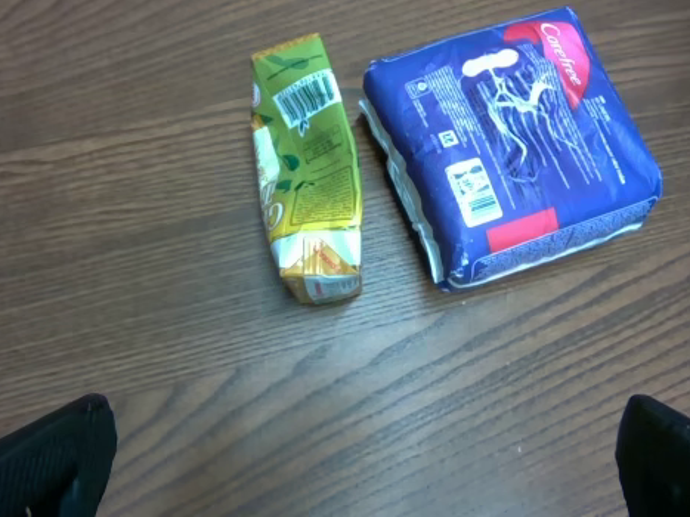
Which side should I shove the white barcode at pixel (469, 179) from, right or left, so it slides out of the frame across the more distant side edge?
Right
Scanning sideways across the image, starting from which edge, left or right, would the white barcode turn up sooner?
Right
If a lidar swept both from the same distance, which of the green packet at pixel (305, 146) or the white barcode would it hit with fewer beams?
The white barcode
